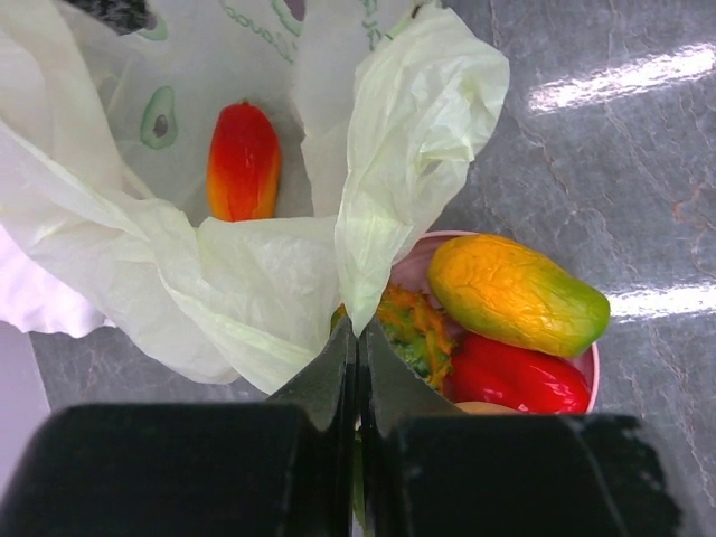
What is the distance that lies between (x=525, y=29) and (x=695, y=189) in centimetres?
15.4

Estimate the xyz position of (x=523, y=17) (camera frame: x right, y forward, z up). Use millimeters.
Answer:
(108, 295, 172)

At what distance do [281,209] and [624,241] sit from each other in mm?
265

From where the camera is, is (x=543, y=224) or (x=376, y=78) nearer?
(x=376, y=78)

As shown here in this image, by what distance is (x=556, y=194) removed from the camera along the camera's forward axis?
30.8 centimetres

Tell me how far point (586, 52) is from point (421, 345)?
22.1 cm

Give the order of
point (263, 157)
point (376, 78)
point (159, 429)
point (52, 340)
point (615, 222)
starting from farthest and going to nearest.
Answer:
1. point (52, 340)
2. point (263, 157)
3. point (615, 222)
4. point (376, 78)
5. point (159, 429)

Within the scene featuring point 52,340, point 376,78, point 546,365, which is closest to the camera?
point 376,78

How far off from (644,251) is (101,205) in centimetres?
32.7

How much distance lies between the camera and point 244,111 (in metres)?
0.343

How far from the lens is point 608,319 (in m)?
0.252

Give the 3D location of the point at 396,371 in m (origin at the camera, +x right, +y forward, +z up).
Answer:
(0.007, 0.094, -0.022)

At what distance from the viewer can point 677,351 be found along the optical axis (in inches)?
11.84

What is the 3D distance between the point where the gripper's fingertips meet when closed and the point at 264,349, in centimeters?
4.6

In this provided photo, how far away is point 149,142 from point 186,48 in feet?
0.283

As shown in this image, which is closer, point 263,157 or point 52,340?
point 263,157

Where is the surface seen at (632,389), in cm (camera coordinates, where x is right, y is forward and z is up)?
(19.4, 31.4, -8.7)

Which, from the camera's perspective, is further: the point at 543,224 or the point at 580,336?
the point at 543,224

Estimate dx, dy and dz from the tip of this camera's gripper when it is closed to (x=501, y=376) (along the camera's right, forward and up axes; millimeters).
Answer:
(90, 132, -50)

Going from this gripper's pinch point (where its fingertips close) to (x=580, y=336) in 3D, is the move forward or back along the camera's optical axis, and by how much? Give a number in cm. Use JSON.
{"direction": "forward", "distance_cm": 9.9}

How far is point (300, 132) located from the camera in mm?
357

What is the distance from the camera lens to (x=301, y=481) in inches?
1.51

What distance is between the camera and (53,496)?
0.029 meters

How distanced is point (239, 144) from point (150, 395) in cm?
30.3

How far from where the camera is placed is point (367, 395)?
0.081 metres

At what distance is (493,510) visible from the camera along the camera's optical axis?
29mm

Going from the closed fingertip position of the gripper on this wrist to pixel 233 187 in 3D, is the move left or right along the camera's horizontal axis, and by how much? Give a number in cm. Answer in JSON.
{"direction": "left", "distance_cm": 10.0}
